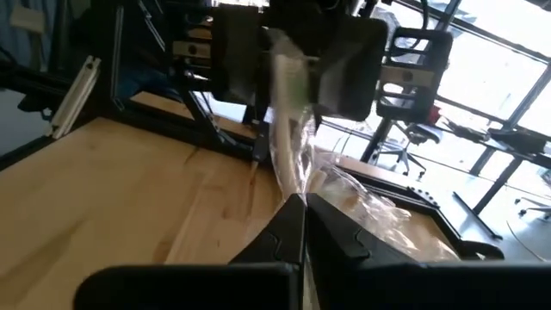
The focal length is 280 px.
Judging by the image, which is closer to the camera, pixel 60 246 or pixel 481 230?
pixel 60 246

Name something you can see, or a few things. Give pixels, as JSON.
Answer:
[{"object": "wrapped toothbrush", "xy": [288, 129]}]

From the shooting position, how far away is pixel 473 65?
311.4 cm

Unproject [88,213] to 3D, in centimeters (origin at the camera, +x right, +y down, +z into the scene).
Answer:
(-22.8, 6.9, 32.7)

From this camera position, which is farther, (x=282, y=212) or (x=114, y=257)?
(x=114, y=257)

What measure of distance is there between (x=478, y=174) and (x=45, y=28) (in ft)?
13.14

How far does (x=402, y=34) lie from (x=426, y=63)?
0.02 metres

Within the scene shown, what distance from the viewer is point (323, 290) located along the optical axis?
0.08 meters

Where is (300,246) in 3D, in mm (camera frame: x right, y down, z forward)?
(5, 21, 65)

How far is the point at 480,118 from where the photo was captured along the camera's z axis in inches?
127.72

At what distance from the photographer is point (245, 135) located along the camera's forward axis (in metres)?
0.64

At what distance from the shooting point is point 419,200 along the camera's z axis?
0.65 m

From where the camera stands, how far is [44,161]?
0.37 m

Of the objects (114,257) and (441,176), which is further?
(441,176)

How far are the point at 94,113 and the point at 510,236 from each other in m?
3.54

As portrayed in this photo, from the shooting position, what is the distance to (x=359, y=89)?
0.16m

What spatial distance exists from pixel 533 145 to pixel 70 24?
3241 mm

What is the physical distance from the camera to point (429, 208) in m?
0.62
